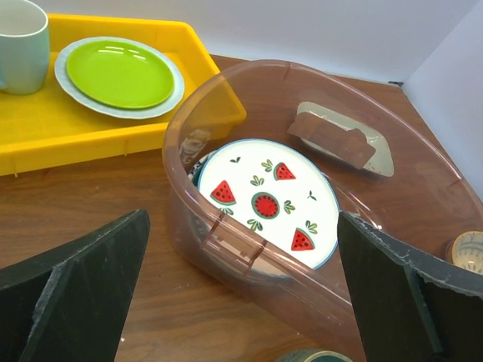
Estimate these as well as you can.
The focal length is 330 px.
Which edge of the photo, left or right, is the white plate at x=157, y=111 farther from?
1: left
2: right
2
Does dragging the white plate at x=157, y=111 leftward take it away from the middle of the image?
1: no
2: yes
2
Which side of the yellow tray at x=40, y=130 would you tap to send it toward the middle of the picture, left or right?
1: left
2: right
1
